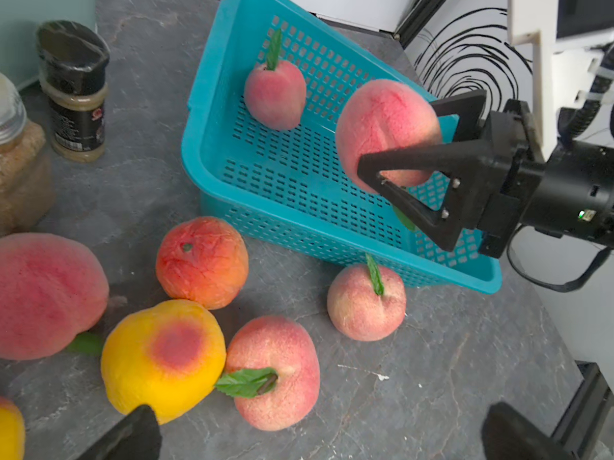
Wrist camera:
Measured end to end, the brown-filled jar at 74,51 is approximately 11 centimetres.
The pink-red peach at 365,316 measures 8 centimetres across.
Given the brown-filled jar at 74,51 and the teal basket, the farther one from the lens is the teal basket.
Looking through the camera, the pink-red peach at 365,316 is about 32 centimetres away.
